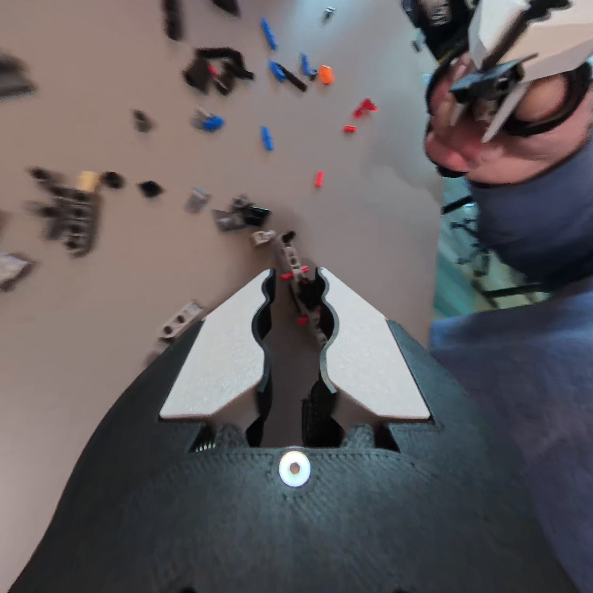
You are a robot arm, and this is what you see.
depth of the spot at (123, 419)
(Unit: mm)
62 mm.
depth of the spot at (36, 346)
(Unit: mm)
106 mm.
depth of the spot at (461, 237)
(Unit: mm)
2754 mm.
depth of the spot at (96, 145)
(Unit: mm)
130 mm.
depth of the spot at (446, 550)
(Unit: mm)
40 mm.
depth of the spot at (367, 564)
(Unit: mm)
38 mm.
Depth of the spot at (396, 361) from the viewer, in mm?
77 mm.
